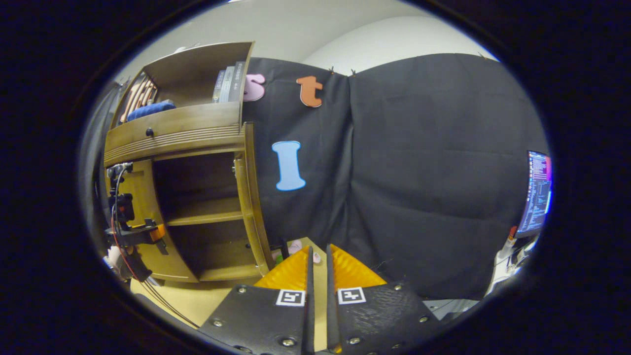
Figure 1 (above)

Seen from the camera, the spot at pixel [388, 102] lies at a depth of 30 inches.
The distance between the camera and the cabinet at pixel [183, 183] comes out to 22 inches.
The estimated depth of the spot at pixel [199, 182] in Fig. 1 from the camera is 24 inches.
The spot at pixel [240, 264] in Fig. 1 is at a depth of 20 inches.
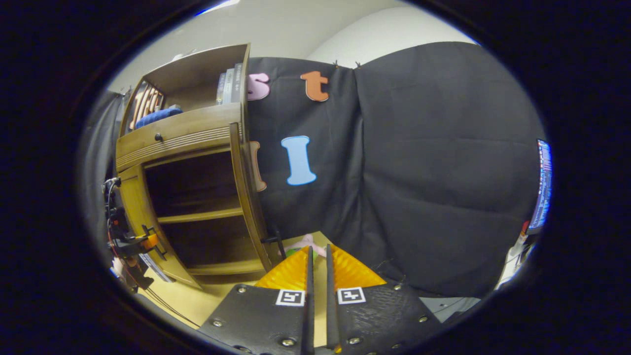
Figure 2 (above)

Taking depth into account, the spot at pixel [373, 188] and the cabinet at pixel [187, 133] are 40 inches apart.
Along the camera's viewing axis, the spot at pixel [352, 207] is 42 inches out.
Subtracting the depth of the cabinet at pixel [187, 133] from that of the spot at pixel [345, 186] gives 28 inches.
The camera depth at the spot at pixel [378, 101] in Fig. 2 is 32 inches.
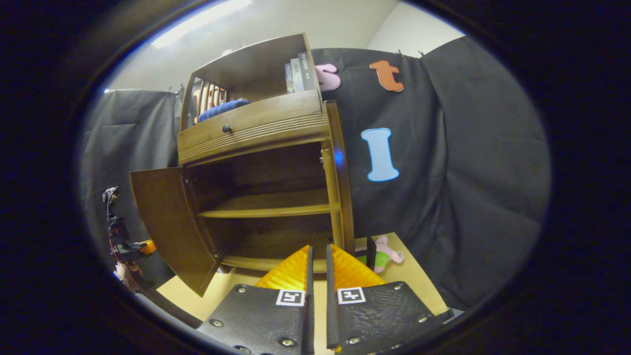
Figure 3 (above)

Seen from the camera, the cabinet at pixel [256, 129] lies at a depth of 15 inches.
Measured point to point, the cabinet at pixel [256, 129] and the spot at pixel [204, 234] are 21 inches apart.
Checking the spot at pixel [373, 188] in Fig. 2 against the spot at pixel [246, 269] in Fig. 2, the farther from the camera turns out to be the spot at pixel [373, 188] in Fig. 2.
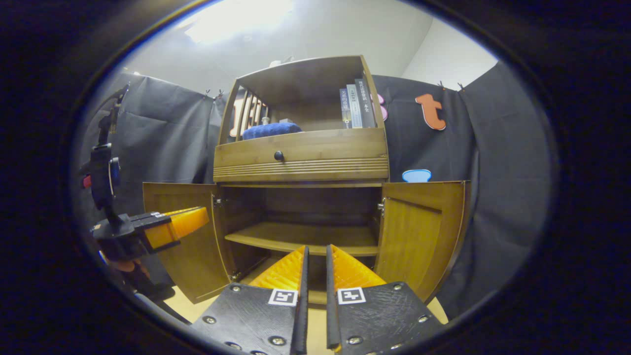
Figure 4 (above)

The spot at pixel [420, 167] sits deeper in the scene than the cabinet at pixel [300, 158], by 12 inches.
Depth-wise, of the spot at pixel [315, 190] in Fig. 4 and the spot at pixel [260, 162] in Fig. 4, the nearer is the spot at pixel [260, 162] in Fig. 4.
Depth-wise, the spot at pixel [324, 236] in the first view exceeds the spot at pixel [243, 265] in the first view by 21 inches.
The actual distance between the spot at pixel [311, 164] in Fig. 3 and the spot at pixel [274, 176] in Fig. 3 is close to 8 inches.
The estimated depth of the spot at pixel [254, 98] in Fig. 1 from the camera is 30 inches.
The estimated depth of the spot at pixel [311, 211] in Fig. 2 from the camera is 37 inches.
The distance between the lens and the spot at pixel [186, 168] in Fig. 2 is 23 inches.
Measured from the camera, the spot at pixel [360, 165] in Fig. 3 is 31 inches away.
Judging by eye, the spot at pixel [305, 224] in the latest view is 28 inches from the camera.
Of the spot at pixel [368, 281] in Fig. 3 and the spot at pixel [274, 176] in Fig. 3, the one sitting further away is the spot at pixel [274, 176] in Fig. 3.
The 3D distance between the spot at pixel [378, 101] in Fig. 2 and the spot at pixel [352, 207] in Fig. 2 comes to 33 inches.
